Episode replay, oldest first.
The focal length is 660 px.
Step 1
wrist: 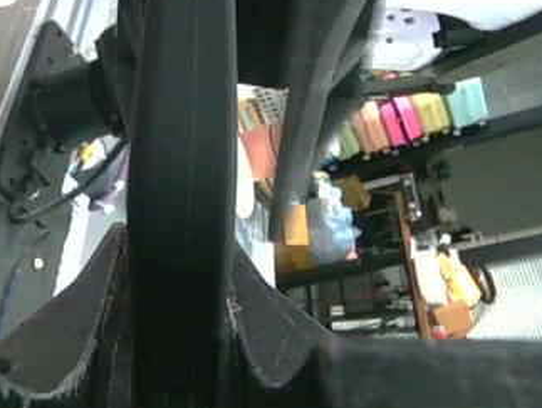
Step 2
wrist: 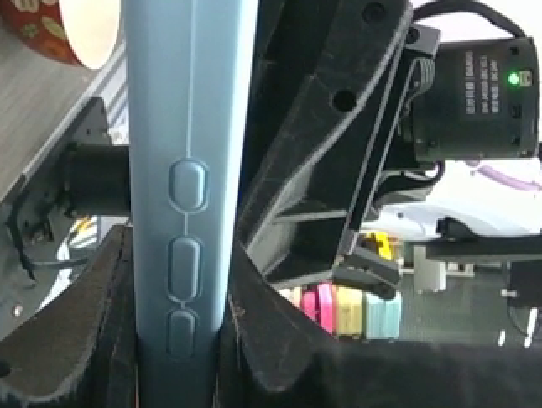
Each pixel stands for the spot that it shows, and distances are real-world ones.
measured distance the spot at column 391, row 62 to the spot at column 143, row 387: 0.5 feet
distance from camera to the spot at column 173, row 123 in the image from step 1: 0.2 feet
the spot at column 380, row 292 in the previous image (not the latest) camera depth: 13.2 feet
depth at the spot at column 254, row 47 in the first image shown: 0.7 feet
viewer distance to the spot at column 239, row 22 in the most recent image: 0.2 feet
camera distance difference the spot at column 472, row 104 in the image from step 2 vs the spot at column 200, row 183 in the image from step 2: 0.7 feet
